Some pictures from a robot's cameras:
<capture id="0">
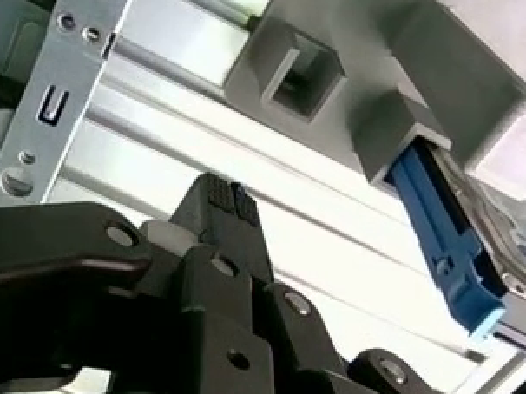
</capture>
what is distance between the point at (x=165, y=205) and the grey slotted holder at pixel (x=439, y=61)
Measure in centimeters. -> 17.1
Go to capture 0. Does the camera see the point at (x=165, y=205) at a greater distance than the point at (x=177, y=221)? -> yep
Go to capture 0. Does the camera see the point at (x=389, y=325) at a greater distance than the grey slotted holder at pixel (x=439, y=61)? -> yep
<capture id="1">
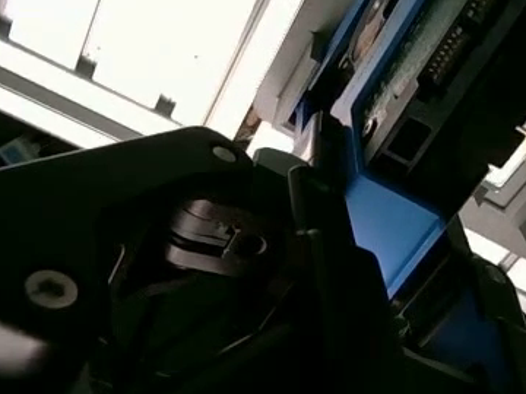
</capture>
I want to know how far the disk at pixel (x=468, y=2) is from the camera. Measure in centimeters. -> 10.8
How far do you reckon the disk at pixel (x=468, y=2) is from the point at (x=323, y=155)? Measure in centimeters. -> 4.4
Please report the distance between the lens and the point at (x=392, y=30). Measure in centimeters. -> 14.7
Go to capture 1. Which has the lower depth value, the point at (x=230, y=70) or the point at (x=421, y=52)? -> point at (x=421, y=52)
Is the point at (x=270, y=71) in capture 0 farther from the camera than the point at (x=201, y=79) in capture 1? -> yep
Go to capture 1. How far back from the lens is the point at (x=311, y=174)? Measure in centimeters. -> 12.0
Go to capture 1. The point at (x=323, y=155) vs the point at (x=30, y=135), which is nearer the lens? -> point at (x=323, y=155)
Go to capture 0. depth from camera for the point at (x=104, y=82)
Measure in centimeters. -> 36.1
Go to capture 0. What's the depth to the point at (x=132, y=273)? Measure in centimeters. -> 10.8
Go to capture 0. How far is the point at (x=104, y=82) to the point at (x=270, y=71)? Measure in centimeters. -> 9.2
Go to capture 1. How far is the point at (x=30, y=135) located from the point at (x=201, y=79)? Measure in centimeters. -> 106.2
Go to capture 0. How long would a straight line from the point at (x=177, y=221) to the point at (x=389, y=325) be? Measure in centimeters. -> 31.7
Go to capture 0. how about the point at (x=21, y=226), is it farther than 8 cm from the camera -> yep
